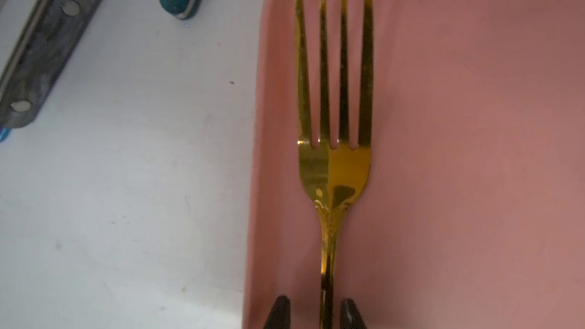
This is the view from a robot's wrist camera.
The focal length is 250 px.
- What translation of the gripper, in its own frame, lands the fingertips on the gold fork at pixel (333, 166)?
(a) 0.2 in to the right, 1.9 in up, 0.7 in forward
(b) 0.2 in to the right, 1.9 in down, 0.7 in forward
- a
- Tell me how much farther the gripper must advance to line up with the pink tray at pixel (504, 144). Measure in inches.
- 0.7 in
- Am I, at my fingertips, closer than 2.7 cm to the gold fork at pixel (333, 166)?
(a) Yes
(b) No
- b
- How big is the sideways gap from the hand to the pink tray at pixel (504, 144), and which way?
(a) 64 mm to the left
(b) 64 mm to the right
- b
